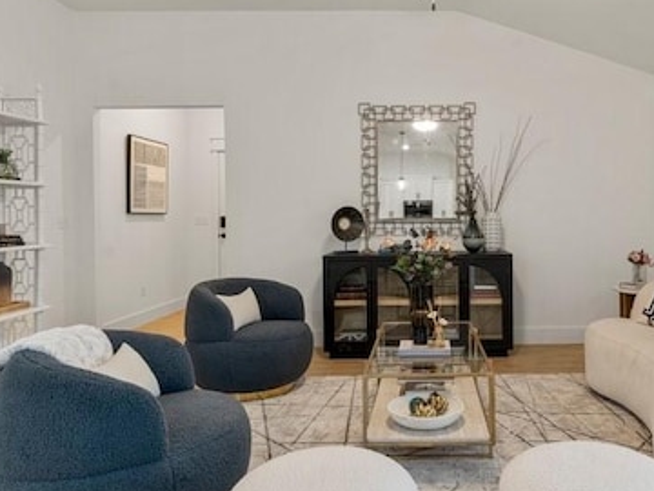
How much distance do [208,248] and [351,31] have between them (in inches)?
142

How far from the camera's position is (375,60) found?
488 cm

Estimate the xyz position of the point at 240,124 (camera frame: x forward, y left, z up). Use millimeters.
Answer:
(5154, 760, 1134)

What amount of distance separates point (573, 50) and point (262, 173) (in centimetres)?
312

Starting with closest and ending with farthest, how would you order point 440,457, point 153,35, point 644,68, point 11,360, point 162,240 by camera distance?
1. point 11,360
2. point 440,457
3. point 644,68
4. point 153,35
5. point 162,240

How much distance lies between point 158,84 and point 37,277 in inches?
79.1

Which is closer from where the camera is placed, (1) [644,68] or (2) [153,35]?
(1) [644,68]

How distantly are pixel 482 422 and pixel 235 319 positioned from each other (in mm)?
1847

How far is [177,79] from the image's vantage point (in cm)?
523

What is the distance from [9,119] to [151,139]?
7.63ft

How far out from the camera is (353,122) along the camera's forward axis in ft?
16.3

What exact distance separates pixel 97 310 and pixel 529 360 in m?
3.99

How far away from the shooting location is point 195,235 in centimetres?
732

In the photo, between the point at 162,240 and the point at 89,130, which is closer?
the point at 89,130

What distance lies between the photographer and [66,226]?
5298 millimetres

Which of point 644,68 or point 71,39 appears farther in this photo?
point 71,39

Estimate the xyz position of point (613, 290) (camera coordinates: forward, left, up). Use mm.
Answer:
(4606, -2672, -423)

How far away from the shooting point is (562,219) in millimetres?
4668

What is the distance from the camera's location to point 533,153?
4.69 m

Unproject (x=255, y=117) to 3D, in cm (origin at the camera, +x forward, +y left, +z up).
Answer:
(512, 63, 120)

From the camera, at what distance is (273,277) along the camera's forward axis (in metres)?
5.18

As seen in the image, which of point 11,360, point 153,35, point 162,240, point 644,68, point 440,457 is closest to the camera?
point 11,360

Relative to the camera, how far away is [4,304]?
415cm
